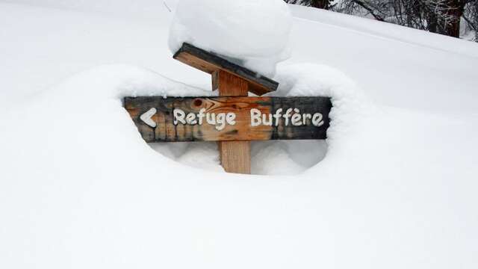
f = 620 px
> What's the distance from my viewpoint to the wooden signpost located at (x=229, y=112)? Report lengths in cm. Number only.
227.4
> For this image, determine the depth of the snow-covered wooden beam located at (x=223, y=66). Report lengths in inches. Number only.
86.7
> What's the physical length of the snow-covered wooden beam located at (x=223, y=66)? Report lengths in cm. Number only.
37.7
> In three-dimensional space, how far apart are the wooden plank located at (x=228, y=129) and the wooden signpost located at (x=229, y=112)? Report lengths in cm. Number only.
6.3
